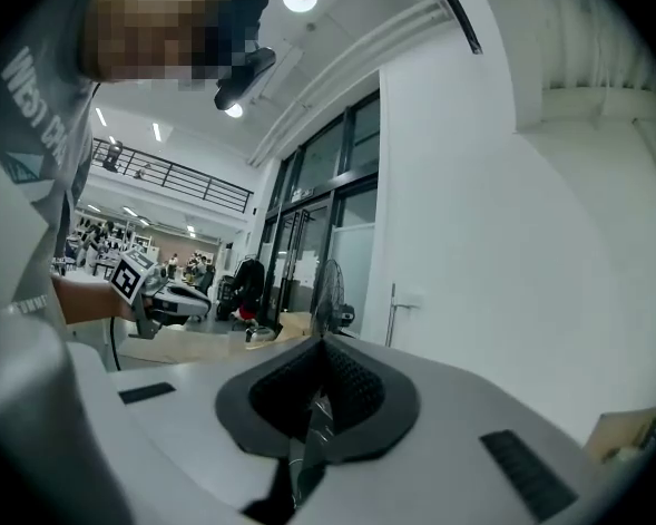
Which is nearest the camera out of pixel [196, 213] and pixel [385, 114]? pixel [385, 114]
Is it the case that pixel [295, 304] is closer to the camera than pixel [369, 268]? No.
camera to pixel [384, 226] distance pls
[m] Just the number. 1.27
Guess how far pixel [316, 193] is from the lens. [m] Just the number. 2.51
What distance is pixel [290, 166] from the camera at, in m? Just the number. 4.12
